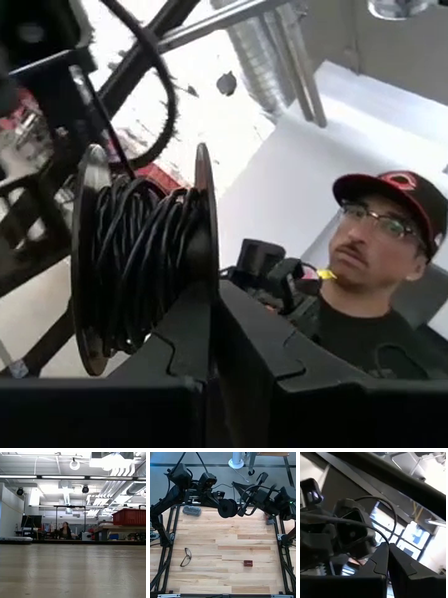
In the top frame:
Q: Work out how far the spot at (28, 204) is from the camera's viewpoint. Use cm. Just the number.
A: 15.7
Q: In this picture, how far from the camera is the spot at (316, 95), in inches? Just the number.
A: 134.8
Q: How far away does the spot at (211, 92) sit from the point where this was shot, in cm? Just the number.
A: 423.2
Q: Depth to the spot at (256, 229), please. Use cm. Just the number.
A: 351.7
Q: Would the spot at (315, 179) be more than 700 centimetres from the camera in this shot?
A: no
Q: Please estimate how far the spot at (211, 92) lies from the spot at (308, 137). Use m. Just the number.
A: 1.219
